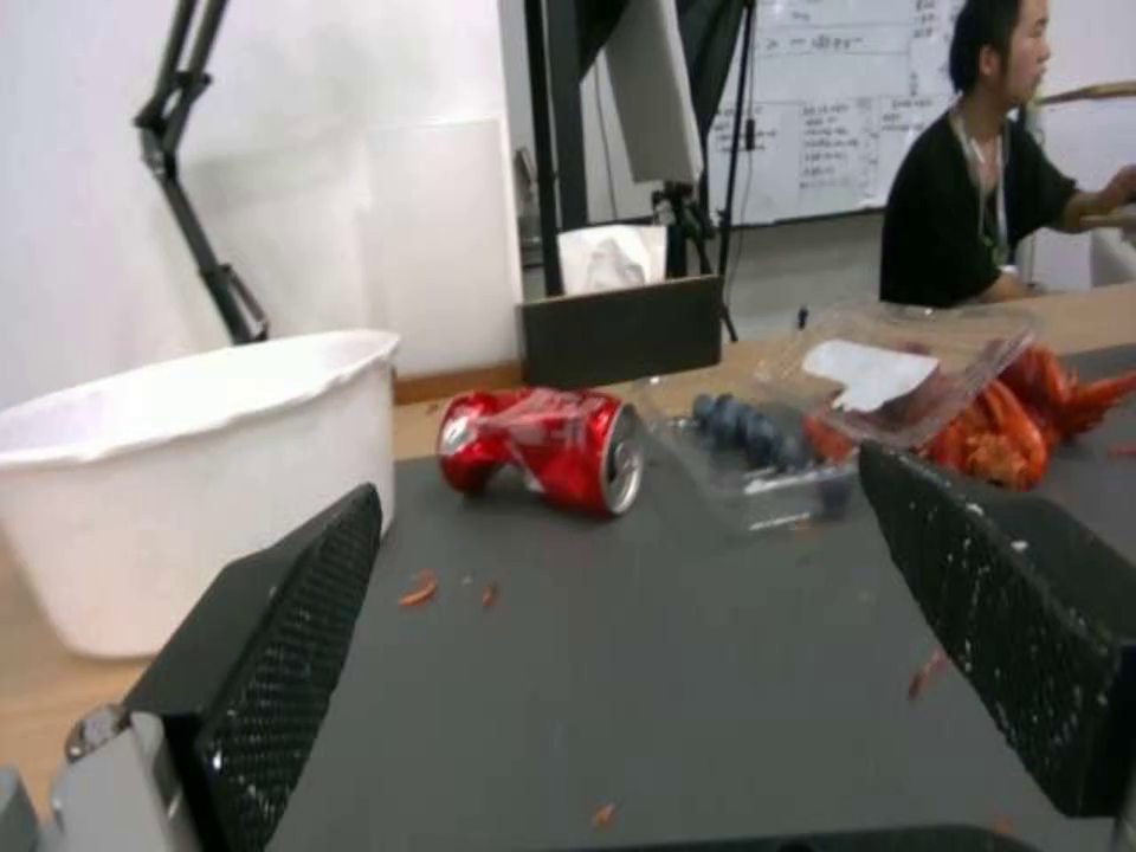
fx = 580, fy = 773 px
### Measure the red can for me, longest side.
My estimate is 136 millimetres.

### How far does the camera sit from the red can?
349 millimetres, roughly.

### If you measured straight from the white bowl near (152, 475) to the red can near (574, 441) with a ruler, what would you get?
211 millimetres

